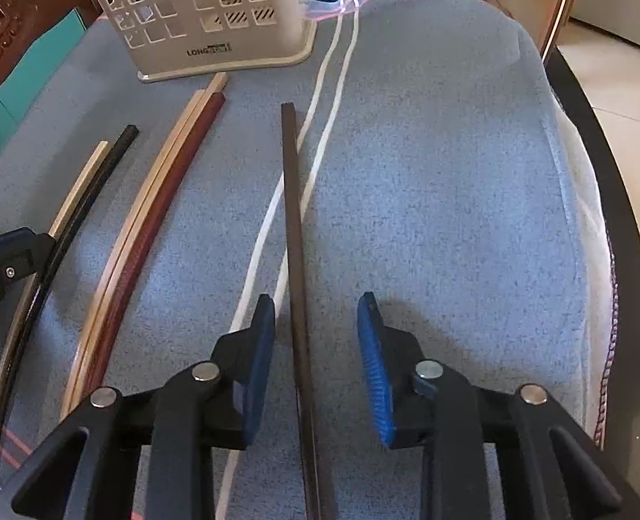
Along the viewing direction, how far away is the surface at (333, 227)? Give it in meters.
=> 0.144 meters
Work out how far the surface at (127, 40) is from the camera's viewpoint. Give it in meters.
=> 0.178 meters
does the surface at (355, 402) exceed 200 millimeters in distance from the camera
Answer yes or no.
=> no
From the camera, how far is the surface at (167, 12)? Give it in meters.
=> 0.160 meters
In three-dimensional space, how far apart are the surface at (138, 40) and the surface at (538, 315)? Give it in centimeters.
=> 27.3 centimeters
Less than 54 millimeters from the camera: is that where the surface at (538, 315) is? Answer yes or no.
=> no
